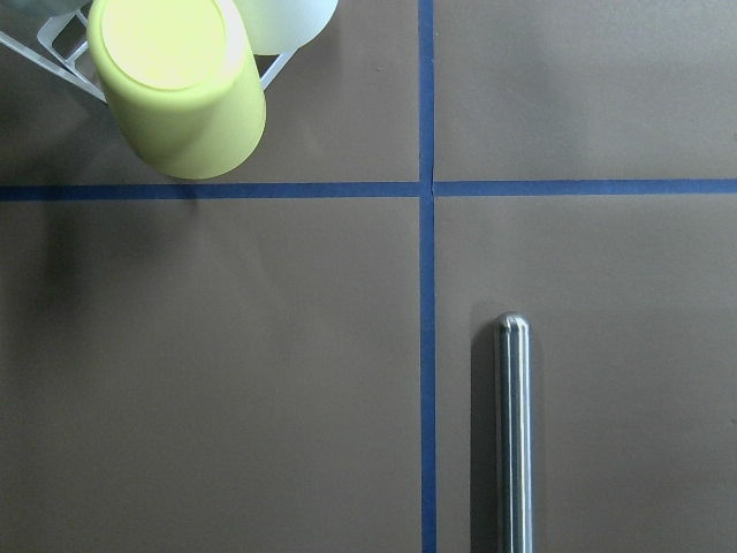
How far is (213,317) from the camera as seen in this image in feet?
1.158

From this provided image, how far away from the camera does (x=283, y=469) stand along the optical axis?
0.356m

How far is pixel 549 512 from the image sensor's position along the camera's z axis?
1.177 feet

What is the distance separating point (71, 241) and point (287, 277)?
0.143m

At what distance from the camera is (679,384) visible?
0.357 meters

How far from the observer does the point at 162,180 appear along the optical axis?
35.0 cm

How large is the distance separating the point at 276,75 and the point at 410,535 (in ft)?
1.037

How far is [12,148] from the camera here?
348 millimetres

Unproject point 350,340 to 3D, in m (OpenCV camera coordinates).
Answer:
(-0.012, 0.040, 0.354)

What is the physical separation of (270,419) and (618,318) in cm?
24.1

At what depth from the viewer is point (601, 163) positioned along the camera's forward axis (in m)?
0.351

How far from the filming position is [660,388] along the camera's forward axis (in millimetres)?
357

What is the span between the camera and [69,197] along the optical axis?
34.9 cm

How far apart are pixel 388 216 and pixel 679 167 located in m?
0.194

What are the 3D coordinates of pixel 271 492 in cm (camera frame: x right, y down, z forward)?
(-6.5, 14.2, 35.6)

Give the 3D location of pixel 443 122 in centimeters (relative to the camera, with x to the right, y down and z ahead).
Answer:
(4.9, -10.2, 35.0)

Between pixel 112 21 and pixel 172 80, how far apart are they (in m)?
0.028

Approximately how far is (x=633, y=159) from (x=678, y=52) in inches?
2.98
